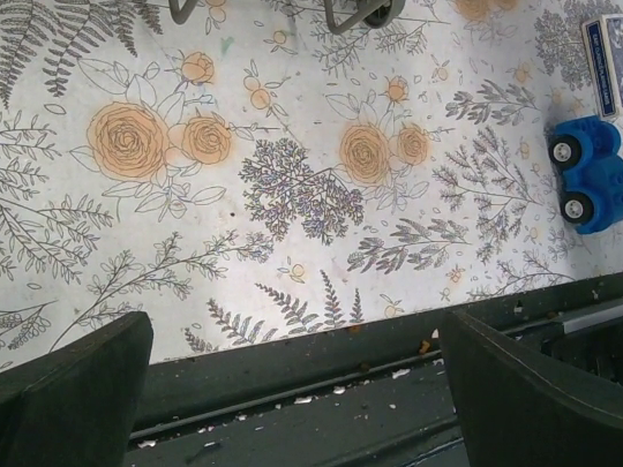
Please report the distance between the lens and the blue toy car. In cm, please. Answer: ~39.1 cm.
Lateral offset direction of the blue toy car relative to the TCP: left or right? Answer: Right.
